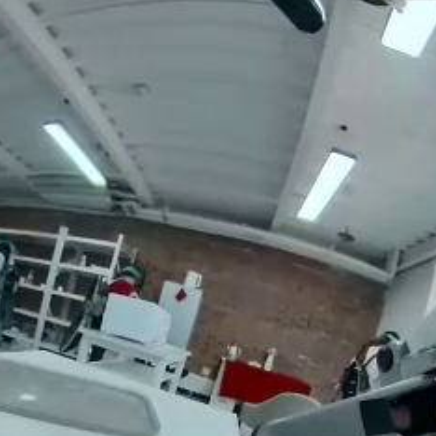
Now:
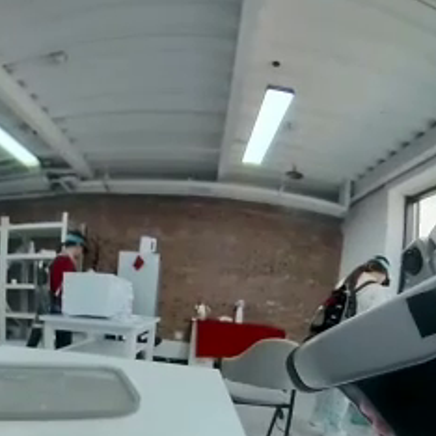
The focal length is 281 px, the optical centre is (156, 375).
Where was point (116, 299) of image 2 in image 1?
[154, 327]
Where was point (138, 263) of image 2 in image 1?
[181, 295]
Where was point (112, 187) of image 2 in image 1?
[170, 218]
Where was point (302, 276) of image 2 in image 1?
[337, 336]
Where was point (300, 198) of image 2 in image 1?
[348, 259]
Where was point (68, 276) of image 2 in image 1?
[112, 297]
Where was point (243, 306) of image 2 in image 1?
[274, 355]
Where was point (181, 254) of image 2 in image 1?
[223, 294]
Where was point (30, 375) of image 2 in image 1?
[66, 384]
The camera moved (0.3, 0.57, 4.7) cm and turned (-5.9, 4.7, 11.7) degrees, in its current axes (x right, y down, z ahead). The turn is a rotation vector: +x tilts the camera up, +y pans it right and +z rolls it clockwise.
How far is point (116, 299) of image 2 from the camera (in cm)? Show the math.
Match in image 1: (154, 327)
Lens distortion: small
With the camera's turn undone = (154, 327) rotated by (5.9, -4.7, -11.7) degrees = (118, 300)
Disparity in x = 118 − 116 = 2 px, too small to triangulate
Depth by eye ≈ 163.8 cm
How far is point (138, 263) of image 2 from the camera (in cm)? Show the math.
Match in image 1: (181, 295)
Lens distortion: too large to triangulate
Depth by eye ≈ 346.8 cm
